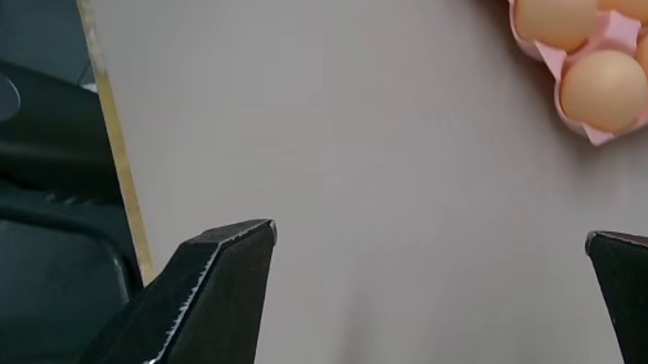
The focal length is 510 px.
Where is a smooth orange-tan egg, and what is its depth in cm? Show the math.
Location: (603, 93)
Edges: (561, 91), (647, 91)
Size in the image = 647 - 561 = 86 px
True size ≈ 4.0 cm
Distance = focal length × true size / size in the image = 510 × 4.0 / 86 = 23.7 cm
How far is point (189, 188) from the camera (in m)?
0.233
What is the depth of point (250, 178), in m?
0.238
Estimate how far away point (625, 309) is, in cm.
9.0
